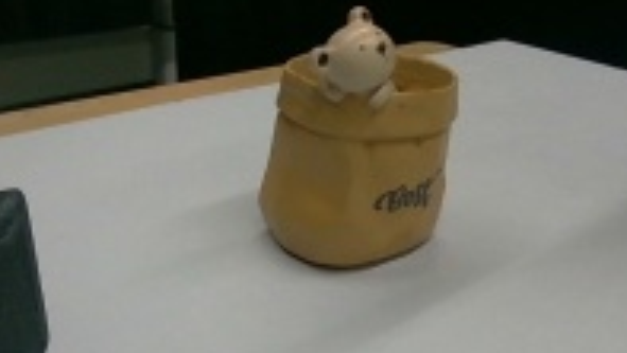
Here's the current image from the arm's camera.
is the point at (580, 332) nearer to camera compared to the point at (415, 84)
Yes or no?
Yes.
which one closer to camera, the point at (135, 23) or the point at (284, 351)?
The point at (284, 351).
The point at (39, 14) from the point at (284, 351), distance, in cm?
Around 190.8 centimeters.
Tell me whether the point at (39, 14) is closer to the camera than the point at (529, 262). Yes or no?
No.
